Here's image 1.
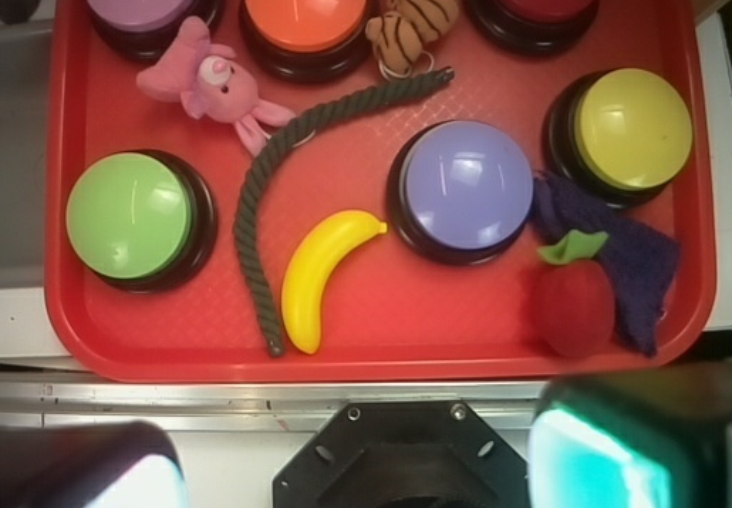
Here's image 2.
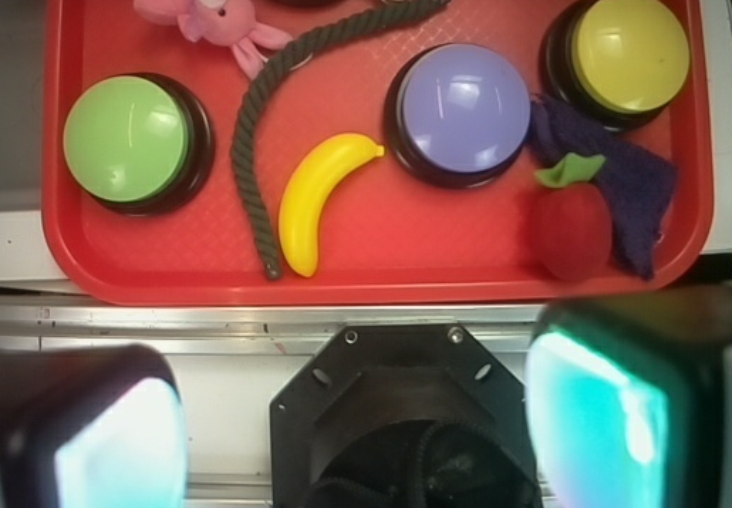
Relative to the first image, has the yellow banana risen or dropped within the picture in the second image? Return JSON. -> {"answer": "risen"}
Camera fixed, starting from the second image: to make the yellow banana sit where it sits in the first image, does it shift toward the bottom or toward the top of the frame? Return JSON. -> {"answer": "toward the bottom"}
